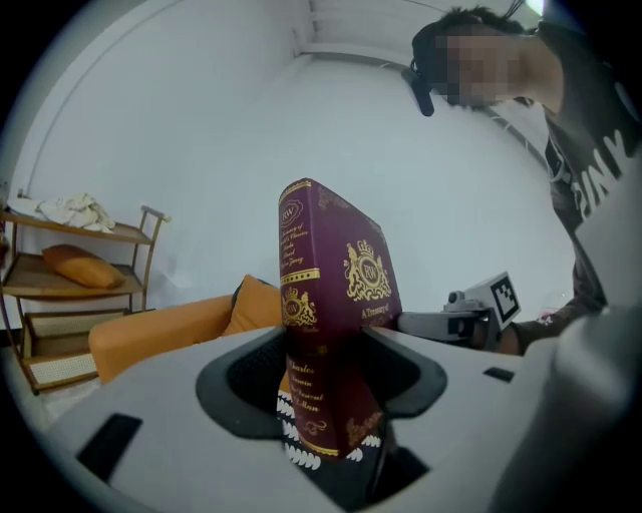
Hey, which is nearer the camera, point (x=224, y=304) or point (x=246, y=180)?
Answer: point (x=224, y=304)
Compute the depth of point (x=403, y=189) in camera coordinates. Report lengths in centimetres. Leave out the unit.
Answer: 68.8
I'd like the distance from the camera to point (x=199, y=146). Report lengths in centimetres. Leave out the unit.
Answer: 59.7
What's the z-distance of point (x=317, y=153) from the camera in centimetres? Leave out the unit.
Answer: 74.0
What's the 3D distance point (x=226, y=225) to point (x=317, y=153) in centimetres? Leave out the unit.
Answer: 65.0
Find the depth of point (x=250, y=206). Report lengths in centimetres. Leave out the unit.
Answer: 76.0
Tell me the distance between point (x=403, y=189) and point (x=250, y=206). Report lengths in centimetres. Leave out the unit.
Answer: 81.8
